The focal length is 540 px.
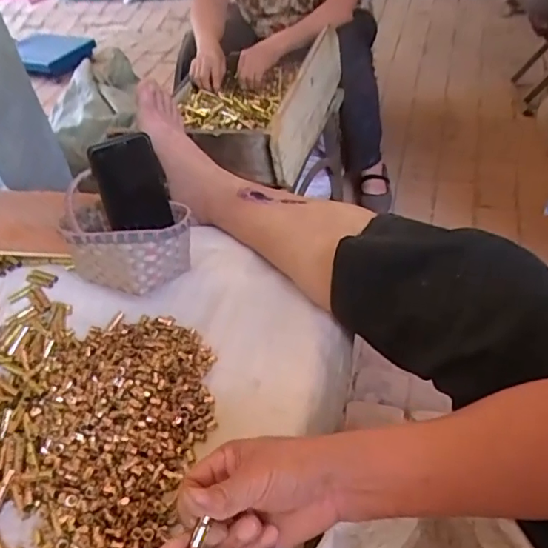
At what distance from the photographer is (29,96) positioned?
2.984ft

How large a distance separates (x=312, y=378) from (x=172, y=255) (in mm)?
220

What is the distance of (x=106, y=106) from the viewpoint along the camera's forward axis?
1.490 meters

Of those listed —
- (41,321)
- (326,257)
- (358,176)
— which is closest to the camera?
(326,257)

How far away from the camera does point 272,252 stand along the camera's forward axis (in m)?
0.674

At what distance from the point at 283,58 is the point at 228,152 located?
0.435 meters

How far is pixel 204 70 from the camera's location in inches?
50.74

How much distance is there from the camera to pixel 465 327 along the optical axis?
48.3 cm

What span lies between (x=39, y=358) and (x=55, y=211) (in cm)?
22.1

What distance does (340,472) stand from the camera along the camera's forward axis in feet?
1.324

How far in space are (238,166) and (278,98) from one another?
313mm

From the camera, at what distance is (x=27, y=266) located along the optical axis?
73.6cm

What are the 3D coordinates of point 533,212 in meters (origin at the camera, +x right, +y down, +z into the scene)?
(0.773, -0.182, 1.596)

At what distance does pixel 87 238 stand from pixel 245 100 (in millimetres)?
730

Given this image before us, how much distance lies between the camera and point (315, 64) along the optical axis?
1112 mm

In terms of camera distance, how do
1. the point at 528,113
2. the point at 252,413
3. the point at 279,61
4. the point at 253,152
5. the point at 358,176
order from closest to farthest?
the point at 252,413, the point at 253,152, the point at 279,61, the point at 358,176, the point at 528,113

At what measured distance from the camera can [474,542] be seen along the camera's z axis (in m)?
0.519

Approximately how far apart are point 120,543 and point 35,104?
75.0 centimetres

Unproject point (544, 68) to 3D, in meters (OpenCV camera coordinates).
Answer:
(1.187, -0.901, 2.351)

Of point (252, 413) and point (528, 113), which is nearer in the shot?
point (252, 413)

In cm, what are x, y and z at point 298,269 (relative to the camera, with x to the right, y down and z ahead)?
(2.9, -0.6, 64.1)

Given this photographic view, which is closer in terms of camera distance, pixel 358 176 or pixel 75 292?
pixel 75 292
